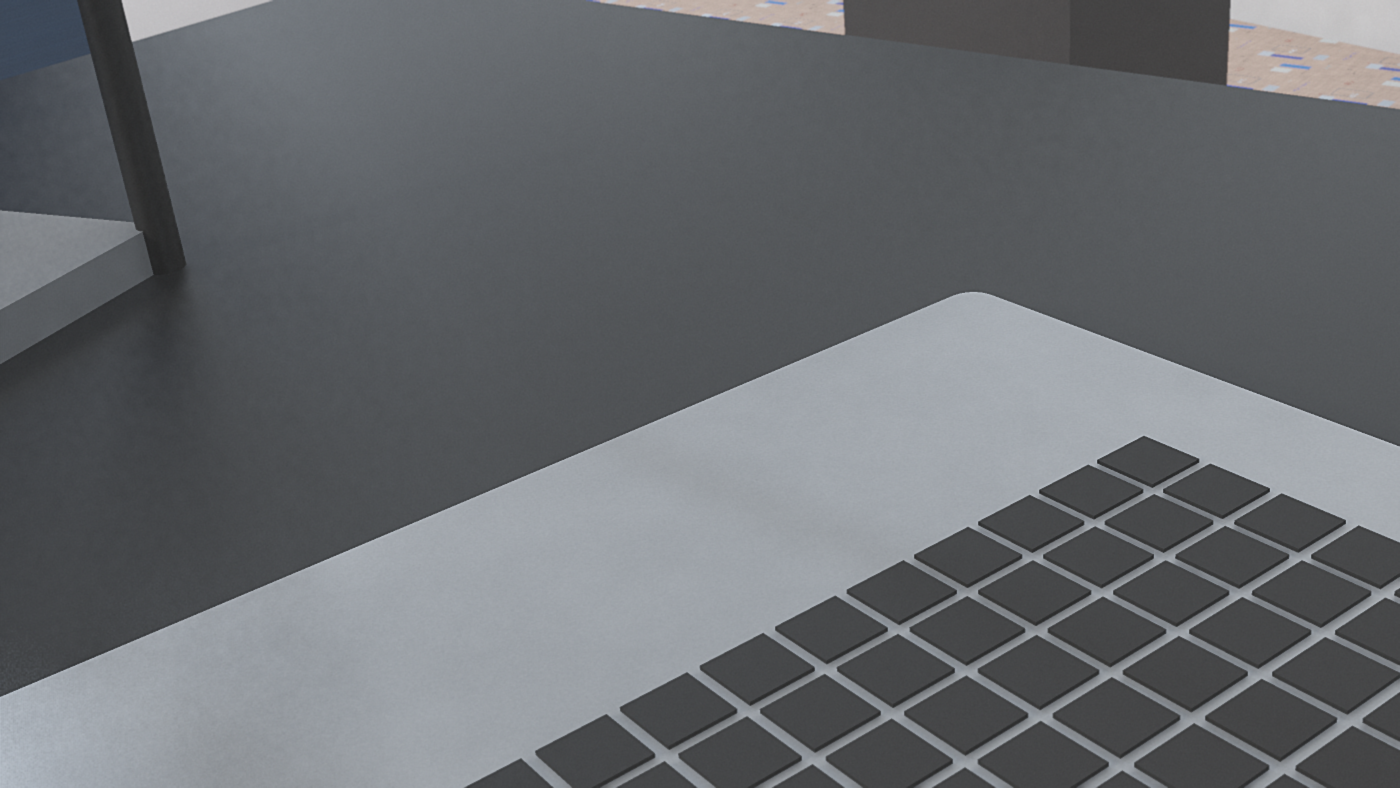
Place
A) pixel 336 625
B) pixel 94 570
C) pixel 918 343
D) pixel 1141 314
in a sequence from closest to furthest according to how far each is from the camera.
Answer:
1. pixel 336 625
2. pixel 94 570
3. pixel 918 343
4. pixel 1141 314

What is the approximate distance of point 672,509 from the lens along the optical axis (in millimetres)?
391

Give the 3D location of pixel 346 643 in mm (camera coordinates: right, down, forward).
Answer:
(-73, 52, 355)

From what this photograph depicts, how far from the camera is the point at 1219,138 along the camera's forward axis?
0.614 metres

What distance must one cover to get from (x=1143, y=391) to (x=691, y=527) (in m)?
0.121

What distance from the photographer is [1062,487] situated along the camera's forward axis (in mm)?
382

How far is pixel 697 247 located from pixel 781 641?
0.808 feet

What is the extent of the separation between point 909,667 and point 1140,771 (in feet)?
0.163

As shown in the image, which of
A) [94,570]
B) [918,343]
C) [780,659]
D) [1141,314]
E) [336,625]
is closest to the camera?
[780,659]

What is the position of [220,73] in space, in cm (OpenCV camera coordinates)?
(-23.1, -15.5, 82.5)

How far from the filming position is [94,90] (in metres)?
0.819

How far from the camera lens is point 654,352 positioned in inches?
19.54

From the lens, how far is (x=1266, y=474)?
38.1 centimetres

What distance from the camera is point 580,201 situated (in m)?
0.617

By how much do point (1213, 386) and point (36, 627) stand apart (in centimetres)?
28.6

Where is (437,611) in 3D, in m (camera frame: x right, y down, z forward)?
(-0.056, 0.046, 0.363)

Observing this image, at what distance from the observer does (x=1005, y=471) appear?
1.289 feet

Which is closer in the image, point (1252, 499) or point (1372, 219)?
point (1252, 499)

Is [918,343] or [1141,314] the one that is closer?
[918,343]

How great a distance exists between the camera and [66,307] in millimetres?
556

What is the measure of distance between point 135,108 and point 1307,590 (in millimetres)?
404

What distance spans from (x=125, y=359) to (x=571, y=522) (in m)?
0.205

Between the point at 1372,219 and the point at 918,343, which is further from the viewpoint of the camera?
the point at 1372,219
